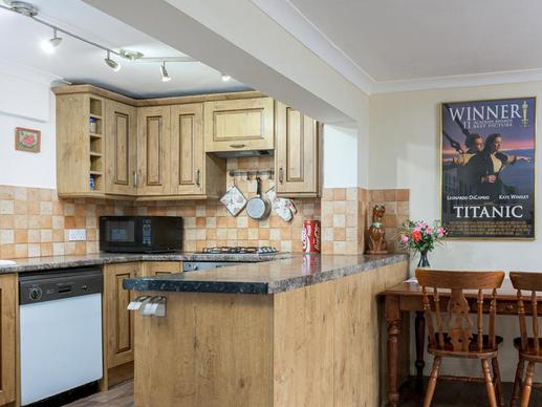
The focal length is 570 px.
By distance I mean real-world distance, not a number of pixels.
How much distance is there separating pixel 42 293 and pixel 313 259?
5.43 ft

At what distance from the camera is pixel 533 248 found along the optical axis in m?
3.94

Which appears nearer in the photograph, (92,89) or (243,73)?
(243,73)

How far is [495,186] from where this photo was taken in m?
4.06

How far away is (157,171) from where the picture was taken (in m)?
4.87

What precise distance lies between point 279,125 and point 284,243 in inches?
38.3

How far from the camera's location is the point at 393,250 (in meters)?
4.33

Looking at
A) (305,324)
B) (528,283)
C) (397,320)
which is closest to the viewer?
(305,324)

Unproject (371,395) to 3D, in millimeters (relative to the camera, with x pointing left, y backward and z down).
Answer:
(-588, -3176, 1123)

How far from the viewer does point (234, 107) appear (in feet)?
15.1

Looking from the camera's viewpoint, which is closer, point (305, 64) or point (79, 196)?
point (305, 64)

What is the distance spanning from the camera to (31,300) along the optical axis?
3515 mm

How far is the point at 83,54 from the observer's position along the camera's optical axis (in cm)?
397

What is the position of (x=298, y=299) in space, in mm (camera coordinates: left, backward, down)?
(-110, -2197, 377)

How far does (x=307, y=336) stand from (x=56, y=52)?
2.71 metres

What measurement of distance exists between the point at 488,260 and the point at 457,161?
0.78 meters

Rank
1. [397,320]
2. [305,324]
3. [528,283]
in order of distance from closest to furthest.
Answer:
[305,324] → [528,283] → [397,320]

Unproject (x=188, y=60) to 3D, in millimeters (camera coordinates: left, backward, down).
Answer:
(533, -4019, -940)

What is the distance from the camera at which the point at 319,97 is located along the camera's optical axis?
3486mm

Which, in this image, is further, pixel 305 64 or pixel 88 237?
pixel 88 237

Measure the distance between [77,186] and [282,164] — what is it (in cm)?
156

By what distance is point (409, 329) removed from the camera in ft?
13.6

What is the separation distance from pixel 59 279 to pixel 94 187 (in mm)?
1144
